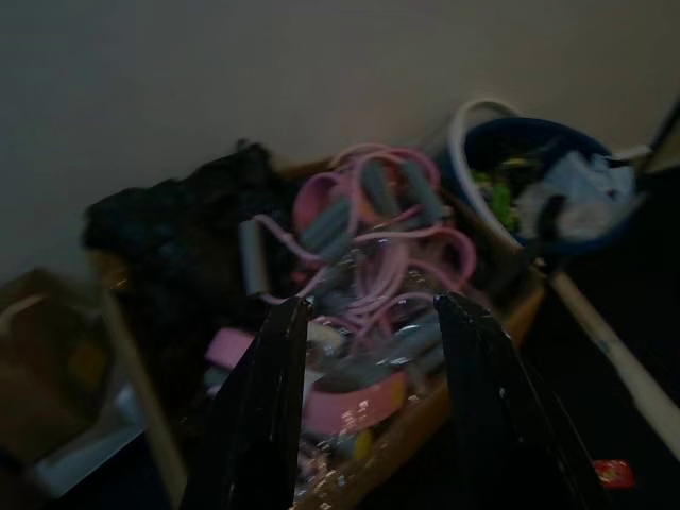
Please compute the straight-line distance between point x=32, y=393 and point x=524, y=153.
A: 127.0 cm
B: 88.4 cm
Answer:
B
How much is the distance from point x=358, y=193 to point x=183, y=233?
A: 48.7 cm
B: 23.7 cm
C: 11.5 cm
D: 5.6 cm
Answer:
B
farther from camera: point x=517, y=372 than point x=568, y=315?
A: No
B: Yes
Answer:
A
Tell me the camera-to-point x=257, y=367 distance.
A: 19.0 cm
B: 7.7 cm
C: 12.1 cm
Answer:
B
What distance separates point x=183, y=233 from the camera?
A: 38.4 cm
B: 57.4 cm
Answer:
B
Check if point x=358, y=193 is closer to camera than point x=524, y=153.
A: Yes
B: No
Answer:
A
